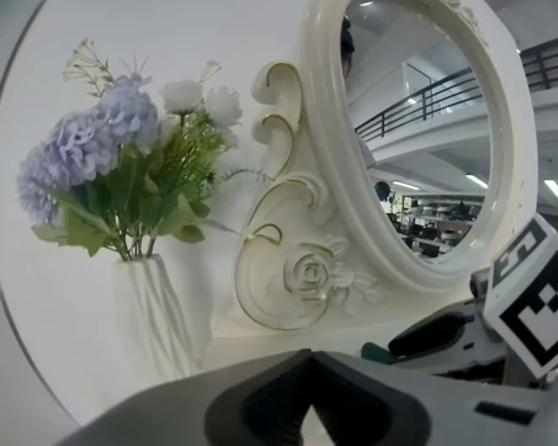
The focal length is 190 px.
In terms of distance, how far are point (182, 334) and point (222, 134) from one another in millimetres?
199

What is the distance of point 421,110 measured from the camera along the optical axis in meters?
2.88

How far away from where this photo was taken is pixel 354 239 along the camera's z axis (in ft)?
0.68

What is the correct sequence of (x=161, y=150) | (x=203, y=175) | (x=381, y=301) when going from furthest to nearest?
1. (x=381, y=301)
2. (x=203, y=175)
3. (x=161, y=150)

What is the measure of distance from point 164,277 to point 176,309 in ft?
0.11

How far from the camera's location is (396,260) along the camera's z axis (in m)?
0.21

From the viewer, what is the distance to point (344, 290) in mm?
216

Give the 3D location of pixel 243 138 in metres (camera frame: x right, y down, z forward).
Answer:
(-0.039, -0.089, 0.195)

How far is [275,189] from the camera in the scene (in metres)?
0.19

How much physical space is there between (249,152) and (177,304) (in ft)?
0.56

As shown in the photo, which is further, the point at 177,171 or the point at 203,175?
the point at 203,175

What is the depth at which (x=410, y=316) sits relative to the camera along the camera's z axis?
232 mm

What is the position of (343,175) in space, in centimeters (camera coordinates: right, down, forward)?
(6.7, -5.2, 19.1)

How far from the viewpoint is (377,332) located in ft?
0.70

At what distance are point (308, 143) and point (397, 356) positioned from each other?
0.26m

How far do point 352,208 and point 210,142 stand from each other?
0.524 ft

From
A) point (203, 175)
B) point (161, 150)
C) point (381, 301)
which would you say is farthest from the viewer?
point (381, 301)

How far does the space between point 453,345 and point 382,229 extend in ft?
0.48

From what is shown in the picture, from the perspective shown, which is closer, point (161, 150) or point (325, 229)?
point (161, 150)

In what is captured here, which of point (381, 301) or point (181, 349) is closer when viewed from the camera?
point (181, 349)

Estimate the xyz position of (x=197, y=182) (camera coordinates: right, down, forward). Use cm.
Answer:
(-7.9, -4.0, 18.0)

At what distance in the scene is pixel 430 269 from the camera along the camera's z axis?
0.22 m

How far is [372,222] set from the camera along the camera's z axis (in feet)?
0.65
